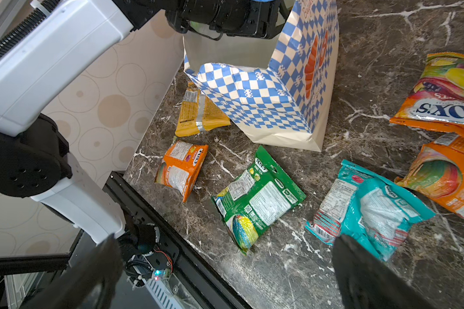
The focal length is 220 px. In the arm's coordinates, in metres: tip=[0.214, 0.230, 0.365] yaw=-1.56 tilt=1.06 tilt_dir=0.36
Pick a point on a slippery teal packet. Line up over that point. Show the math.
Slippery teal packet: pixel (369, 209)
Spot straight below the gripper: (340, 252)
Gap right in the image ≈ 0.057 m
Gap up in the image ≈ 0.052 m
Image right, in the arm's axes = (cos(yaw), sin(yaw)) = (cos(-1.56), sin(-1.56)) = (0.011, -1.000)
Image up, in the arm's axes = (-sin(yaw), cos(yaw)) = (1.000, 0.011)
Move = gap right × image right + gap up × image up = 0.057 × (0.011, -1.000) + 0.052 × (1.000, 0.011) = (0.053, -0.056) m
Target = tip + move = (0.214, 0.230) + (0.053, -0.056) = (0.267, 0.174) m
Length of the move = √(0.053² + (-0.056)²) = 0.077 m
Lined up to begin with (within 0.02 m)? 0.077 ≥ 0.02, so no
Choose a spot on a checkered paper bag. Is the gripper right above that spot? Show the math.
Checkered paper bag: pixel (275, 100)
Spot straight below the gripper: (340, 252)
Gap right in the image ≈ -0.016 m
Gap up in the image ≈ 0.160 m
Image right, in the arm's axes = (cos(yaw), sin(yaw)) = (cos(-1.56), sin(-1.56)) = (0.011, -1.000)
Image up, in the arm's axes = (-sin(yaw), cos(yaw)) = (1.000, 0.011)
Move = gap right × image right + gap up × image up = -0.016 × (0.011, -1.000) + 0.160 × (1.000, 0.011) = (0.160, 0.018) m
Target = tip + move = (0.214, 0.230) + (0.160, 0.018) = (0.374, 0.248) m
Length of the move = √(0.160² + 0.018²) = 0.161 m
Lined up (within 0.02 m)? 0.161 ≥ 0.02, so no
